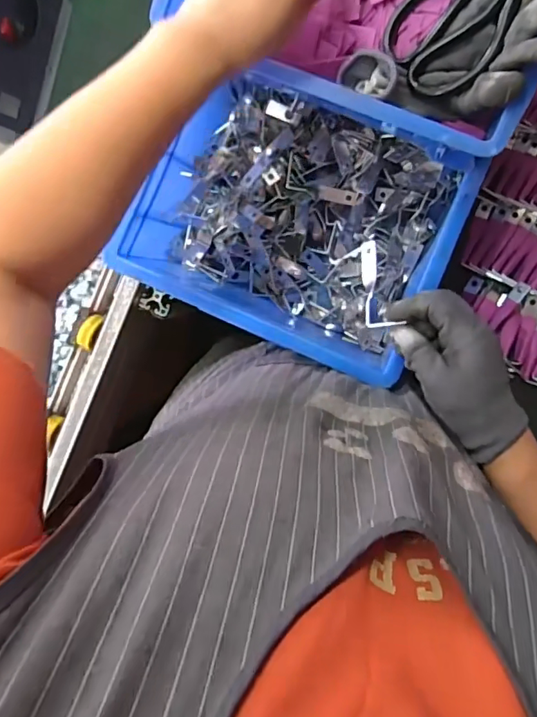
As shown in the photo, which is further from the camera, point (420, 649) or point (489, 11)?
point (489, 11)

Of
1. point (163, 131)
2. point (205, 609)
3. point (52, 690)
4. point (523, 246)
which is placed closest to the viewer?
point (52, 690)

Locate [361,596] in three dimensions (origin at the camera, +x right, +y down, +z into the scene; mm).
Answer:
(42, 102, 236)

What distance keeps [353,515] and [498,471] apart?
169 mm

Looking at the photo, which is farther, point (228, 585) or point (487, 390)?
point (487, 390)

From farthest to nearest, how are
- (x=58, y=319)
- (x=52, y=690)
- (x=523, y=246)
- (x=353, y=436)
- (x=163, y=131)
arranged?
(x=58, y=319)
(x=523, y=246)
(x=353, y=436)
(x=163, y=131)
(x=52, y=690)

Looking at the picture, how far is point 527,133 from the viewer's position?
505 mm

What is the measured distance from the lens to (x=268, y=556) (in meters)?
0.24

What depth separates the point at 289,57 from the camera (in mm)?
385

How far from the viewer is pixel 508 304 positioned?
52.2 cm

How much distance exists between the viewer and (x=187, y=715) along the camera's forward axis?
0.630 ft

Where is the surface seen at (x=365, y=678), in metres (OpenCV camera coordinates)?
(0.038, 0.120, 0.212)

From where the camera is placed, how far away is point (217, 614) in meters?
0.22

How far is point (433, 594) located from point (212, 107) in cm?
48.1

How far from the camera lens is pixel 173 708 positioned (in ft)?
0.63

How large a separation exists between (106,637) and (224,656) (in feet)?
0.14

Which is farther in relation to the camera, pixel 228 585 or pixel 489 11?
pixel 489 11

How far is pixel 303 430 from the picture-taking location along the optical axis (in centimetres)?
32.8

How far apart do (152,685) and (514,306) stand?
47.2cm

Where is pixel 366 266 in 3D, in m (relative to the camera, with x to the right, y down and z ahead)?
(0.089, -0.085, 0.442)

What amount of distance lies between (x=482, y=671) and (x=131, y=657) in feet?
0.47

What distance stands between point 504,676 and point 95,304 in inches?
24.11

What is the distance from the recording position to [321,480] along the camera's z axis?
289mm
